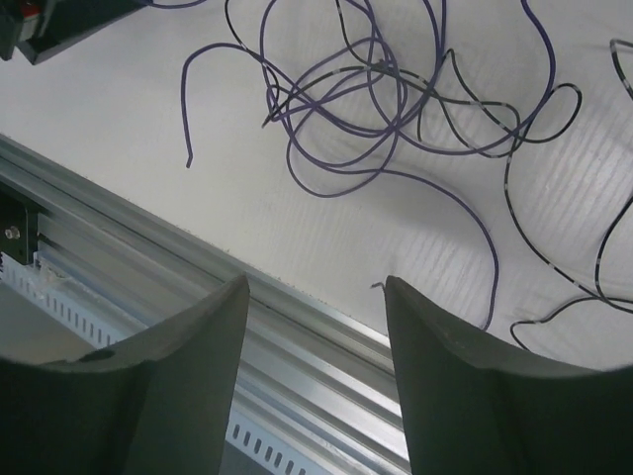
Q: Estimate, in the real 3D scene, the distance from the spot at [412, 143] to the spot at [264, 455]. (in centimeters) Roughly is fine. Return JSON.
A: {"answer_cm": 28}
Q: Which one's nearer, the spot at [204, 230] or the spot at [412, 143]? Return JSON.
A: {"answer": "spot at [412, 143]"}
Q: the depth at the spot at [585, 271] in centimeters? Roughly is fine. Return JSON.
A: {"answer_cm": 20}
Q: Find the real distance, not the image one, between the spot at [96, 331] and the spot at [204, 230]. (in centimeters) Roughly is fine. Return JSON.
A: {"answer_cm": 18}
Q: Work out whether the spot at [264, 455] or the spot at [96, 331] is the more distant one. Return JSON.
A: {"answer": "spot at [96, 331]"}
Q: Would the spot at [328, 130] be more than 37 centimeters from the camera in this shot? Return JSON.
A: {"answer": false}
